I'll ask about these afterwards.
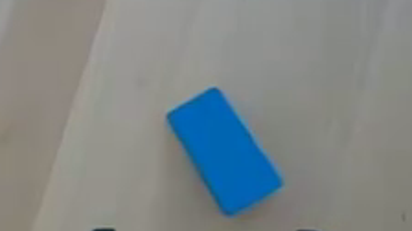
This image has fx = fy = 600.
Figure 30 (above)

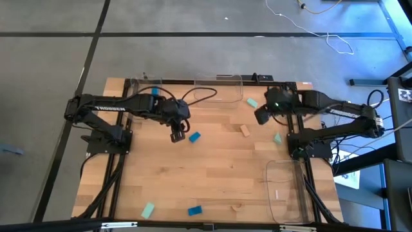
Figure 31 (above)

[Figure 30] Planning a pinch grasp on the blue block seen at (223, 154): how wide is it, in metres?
0.03 metres
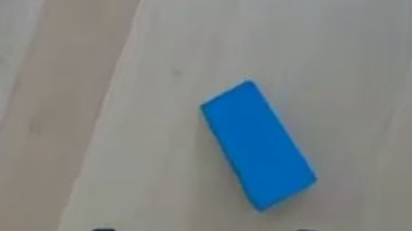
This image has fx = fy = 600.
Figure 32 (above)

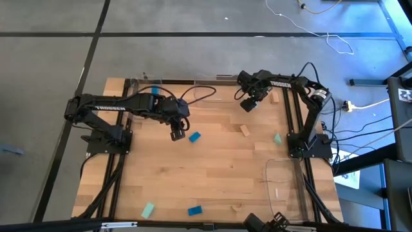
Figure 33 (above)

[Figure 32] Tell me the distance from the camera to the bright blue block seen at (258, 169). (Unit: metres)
0.29 metres
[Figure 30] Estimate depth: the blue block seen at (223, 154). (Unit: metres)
0.30 metres
